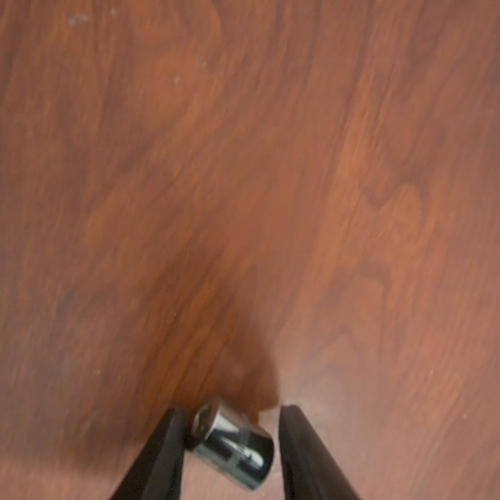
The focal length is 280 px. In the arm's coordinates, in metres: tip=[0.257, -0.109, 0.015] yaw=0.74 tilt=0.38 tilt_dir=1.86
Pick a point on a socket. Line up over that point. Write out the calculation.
Socket: at (233, 446)
Where the gripper would land: (235, 414)
Error right in the picture ~ -0.003 m
Error up in the picture ~ -0.002 m
Picture right, in the arm's axes = (cos(yaw), sin(yaw)) = (cos(0.74), sin(0.74)) = (0.738, 0.674)
Picture up, in the arm's axes = (-sin(yaw), cos(yaw)) = (-0.674, 0.738)
Move = error right * picture right + error up * picture up = -0.003 * (0.738, 0.674) + (-0.002) * (-0.674, 0.738) = (-0.001, -0.003) m
Goal = tip + move = (0.257, -0.109) + (-0.001, -0.003) = (0.256, -0.112) m
Length of the move = sqrt((-0.001)**2 + (-0.003)**2) = 0.003 m
Already lined up (within 0.02 m)? 0.003 < 0.02, so yes
